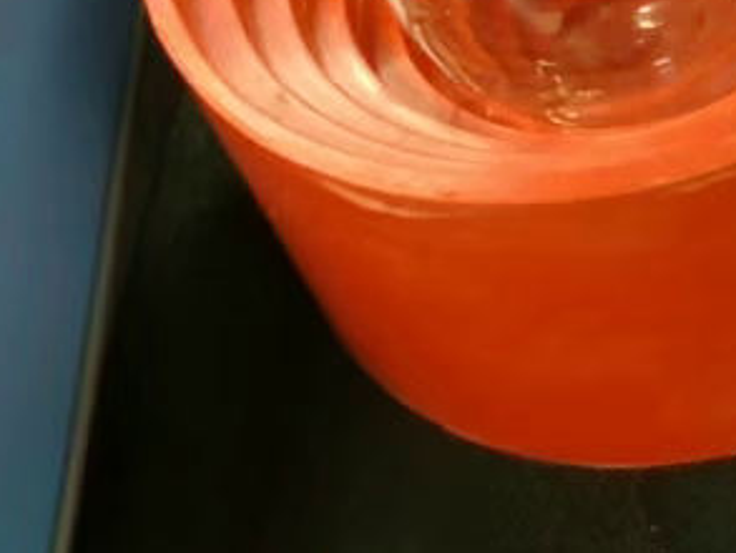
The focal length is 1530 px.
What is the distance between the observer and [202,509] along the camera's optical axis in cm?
17.6

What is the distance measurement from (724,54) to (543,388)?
0.038 metres

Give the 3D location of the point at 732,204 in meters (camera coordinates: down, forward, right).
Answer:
(-0.006, 0.127, 0.031)

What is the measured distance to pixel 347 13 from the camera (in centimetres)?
16.5

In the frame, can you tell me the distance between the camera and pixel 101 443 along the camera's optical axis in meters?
0.185

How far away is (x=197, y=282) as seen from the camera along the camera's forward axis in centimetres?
19.5

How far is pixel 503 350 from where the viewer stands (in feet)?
0.488

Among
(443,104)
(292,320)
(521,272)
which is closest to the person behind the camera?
(521,272)

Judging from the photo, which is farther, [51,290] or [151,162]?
[151,162]

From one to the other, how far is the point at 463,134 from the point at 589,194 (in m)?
0.030

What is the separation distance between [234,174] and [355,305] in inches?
1.97

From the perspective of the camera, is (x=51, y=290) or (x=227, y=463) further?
(x=227, y=463)

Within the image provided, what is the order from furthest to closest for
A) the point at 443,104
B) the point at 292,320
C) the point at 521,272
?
the point at 292,320, the point at 443,104, the point at 521,272

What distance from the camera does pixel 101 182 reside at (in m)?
0.165

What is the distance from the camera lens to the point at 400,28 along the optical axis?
6.58 inches

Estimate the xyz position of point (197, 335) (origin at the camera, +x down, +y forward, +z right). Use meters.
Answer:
(0.007, 0.190, -0.021)

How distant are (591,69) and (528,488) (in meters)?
0.046

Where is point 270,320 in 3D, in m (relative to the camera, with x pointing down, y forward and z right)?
(0.005, 0.188, -0.012)

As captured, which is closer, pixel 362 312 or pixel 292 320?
pixel 362 312

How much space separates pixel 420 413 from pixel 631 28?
50mm

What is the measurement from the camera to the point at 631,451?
160mm

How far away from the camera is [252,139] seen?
5.47 inches
